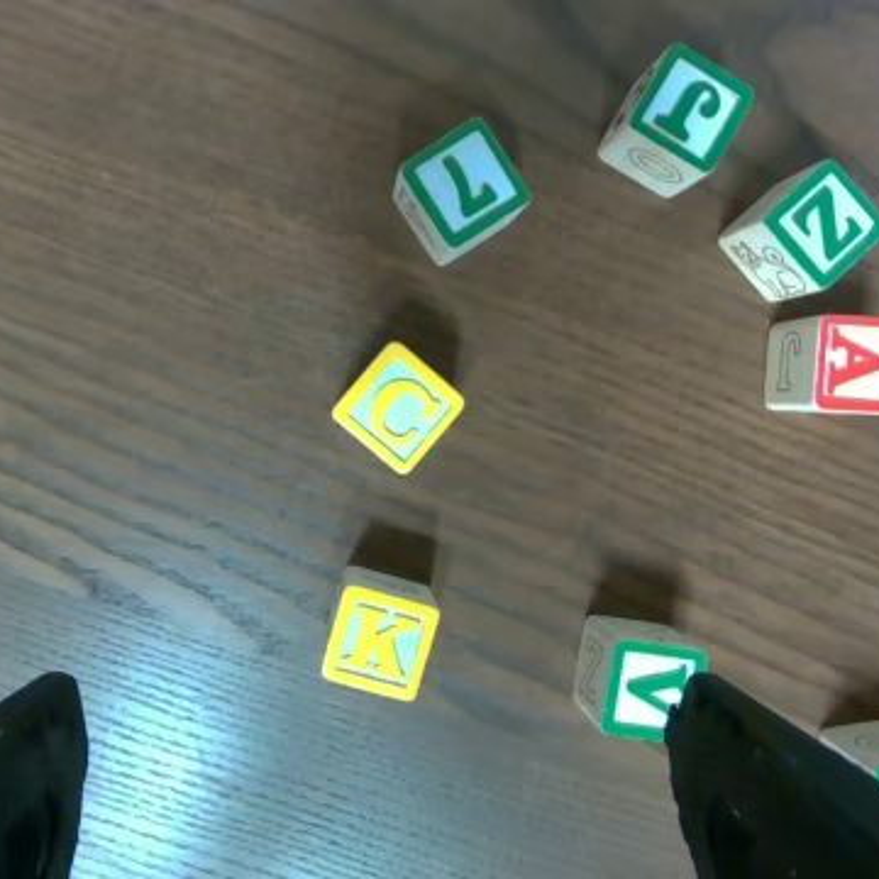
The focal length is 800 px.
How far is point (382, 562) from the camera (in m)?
0.27
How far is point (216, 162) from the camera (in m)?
0.26
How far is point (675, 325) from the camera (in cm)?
27.3
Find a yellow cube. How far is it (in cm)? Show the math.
Location: (396, 411)
Edges: (367, 444), (431, 370)
Size in pixels = √((431 - 367)² + (444 - 370)²) = 98 px
Real size ≈ 2.9 cm
Depth = focal length × real size / size in pixels = 800 × 2.9 / 98 = 23.7 cm
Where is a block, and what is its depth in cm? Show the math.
Location: (672, 130)
Edges: (628, 94), (724, 152)
Size in pixels = √((724 - 628)² + (152 - 94)²) = 112 px
Real size ≈ 3.4 cm
Depth = focal length × real size / size in pixels = 800 × 3.4 / 112 = 24.3 cm
